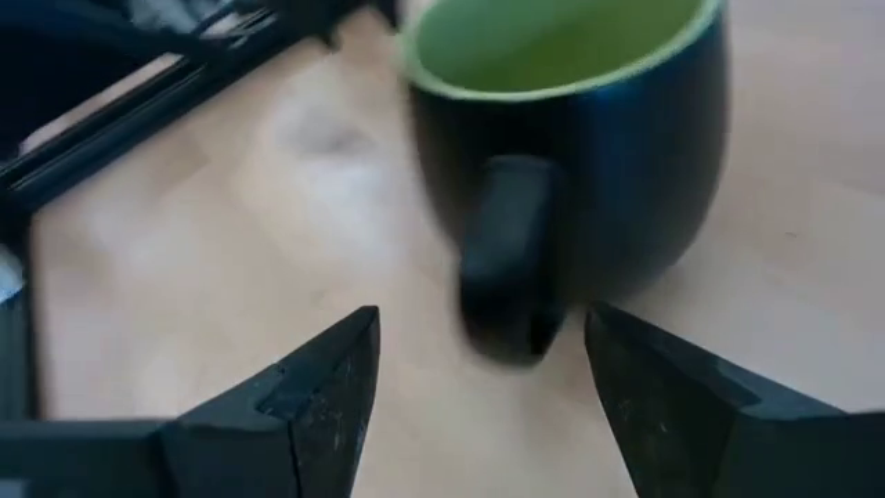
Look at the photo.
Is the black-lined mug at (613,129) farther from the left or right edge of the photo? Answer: Left.
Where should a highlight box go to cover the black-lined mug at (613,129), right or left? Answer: Right.
